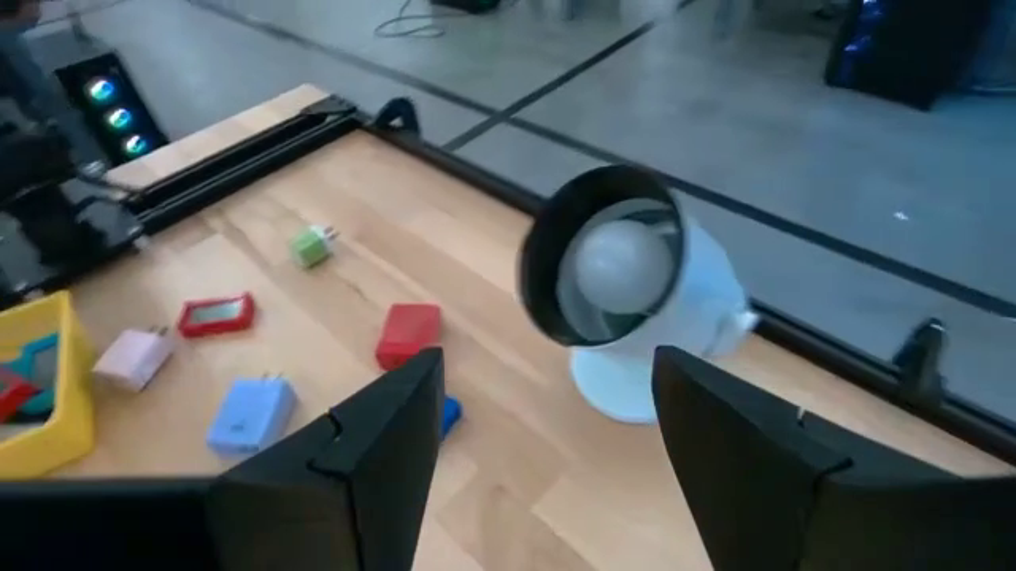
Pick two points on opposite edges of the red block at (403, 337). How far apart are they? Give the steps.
Physical span: about 5.1 cm
Edges: (380, 337), (440, 337)
Apparent span = 440 - 380 = 60 px
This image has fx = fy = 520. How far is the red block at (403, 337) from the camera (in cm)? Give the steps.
Distance = focal length * physical span / apparent span = 520 * 5.1 / 60 = 44.2 cm
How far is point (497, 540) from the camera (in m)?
0.342
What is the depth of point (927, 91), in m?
2.165
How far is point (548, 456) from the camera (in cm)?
38.0
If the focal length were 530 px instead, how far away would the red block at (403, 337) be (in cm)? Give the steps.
Distance = focal length * physical span / apparent span = 530 * 5.1 / 60 = 45.0 cm
